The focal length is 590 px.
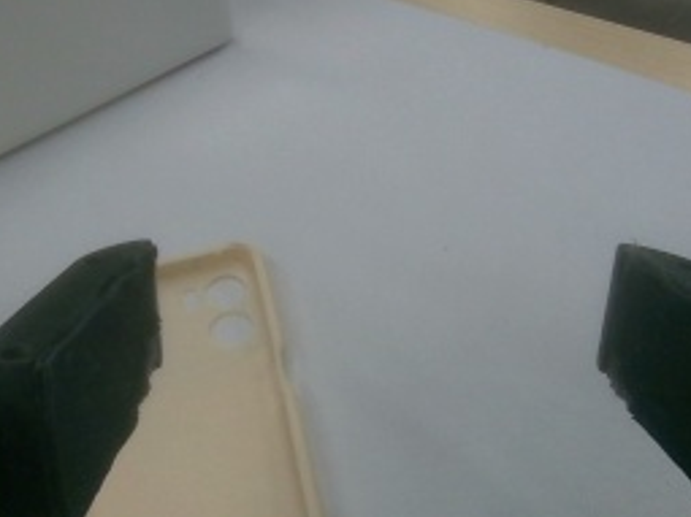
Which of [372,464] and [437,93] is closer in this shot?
[372,464]

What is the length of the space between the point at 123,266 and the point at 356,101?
28.6 cm

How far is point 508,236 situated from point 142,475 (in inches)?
7.04

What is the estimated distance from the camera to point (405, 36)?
40.4cm

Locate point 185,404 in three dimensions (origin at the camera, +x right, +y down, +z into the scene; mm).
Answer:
(-60, 55, 221)

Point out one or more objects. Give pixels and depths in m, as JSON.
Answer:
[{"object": "beige case", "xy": [228, 407], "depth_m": 0.219}]

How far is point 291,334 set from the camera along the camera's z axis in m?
0.24

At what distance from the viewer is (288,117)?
345 millimetres

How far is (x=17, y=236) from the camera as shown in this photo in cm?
29.0

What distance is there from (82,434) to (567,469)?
17.0cm

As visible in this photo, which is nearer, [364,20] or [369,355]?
[369,355]

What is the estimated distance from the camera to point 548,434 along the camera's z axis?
0.20 m

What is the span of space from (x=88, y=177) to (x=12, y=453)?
28.2 cm

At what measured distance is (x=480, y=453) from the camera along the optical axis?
0.665ft

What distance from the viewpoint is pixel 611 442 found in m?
0.20

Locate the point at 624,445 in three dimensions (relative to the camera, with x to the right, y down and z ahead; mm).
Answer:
(93, 62, 201)

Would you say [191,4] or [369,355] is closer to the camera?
[369,355]

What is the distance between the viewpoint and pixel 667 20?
175.0 centimetres
